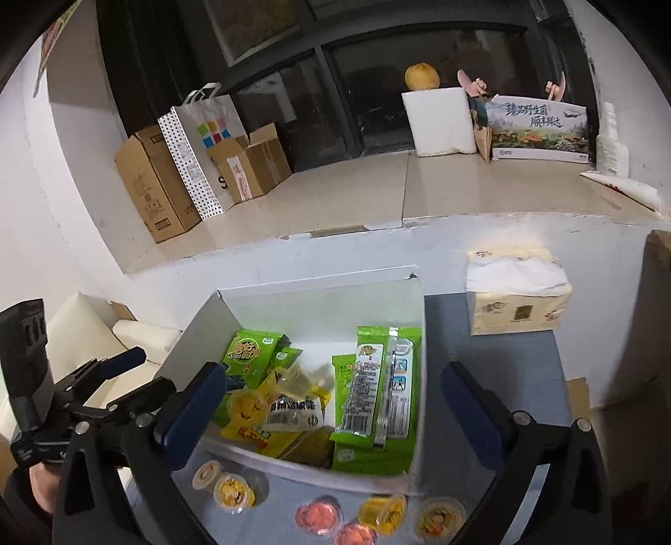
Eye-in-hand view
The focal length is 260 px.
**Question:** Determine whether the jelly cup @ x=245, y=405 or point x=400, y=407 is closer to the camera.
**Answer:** Point x=400, y=407.

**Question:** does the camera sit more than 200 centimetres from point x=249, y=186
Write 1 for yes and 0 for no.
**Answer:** 0

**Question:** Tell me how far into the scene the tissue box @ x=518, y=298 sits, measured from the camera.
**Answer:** 23.5 centimetres.

